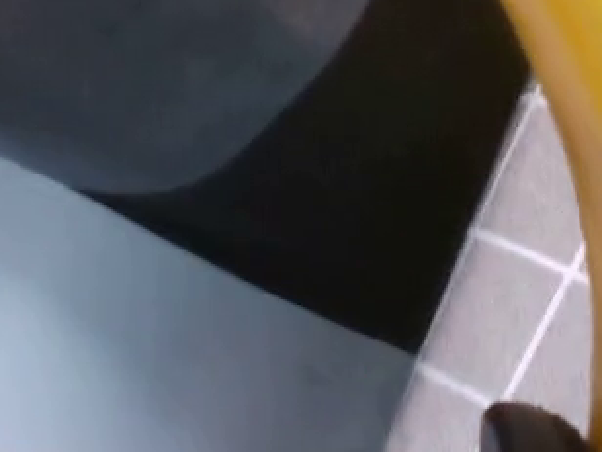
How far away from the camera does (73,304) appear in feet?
1.889

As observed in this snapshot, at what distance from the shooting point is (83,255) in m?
0.571

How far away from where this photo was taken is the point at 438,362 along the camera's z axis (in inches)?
17.01

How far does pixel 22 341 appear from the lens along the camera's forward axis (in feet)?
1.905

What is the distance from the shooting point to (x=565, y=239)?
0.414m
